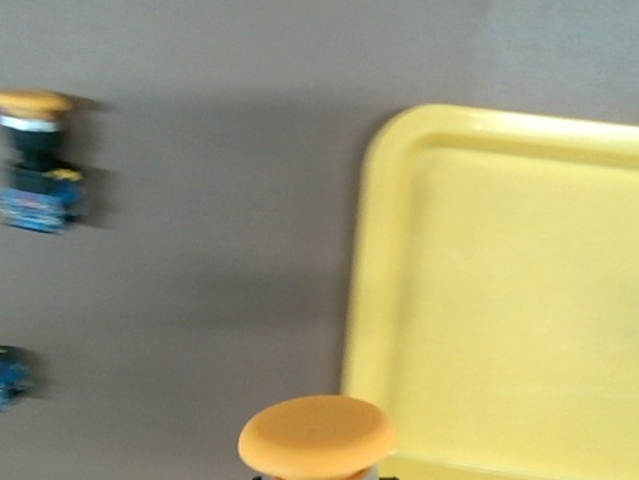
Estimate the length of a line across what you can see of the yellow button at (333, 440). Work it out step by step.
Actual size ≈ 3.9 cm
Opposite edges: (240, 440), (395, 440)
Size in the image = 395 - 240 = 155 px
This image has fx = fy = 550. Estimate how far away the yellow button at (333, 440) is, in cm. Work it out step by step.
Distance = focal length × actual size / size in the image = 550 × 3.9 / 155 = 13.8 cm
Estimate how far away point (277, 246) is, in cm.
34.5
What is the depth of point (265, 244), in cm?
34.6
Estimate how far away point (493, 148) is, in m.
0.304
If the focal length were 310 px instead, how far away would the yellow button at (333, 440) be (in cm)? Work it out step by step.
Distance = focal length × actual size / size in the image = 310 × 3.9 / 155 = 7.8 cm
